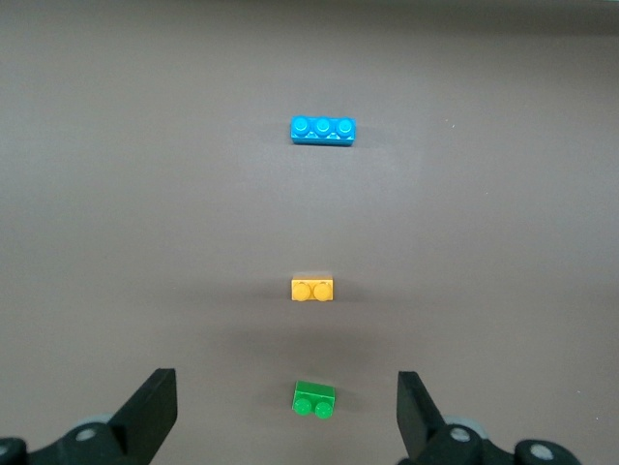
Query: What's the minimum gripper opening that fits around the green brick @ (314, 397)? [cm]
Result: Something like 4.2 cm.
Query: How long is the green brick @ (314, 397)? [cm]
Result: Roughly 6.0 cm at its longest.
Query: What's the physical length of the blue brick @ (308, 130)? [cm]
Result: close to 9.3 cm
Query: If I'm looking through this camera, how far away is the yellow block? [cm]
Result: Roughly 55.5 cm from the viewpoint.
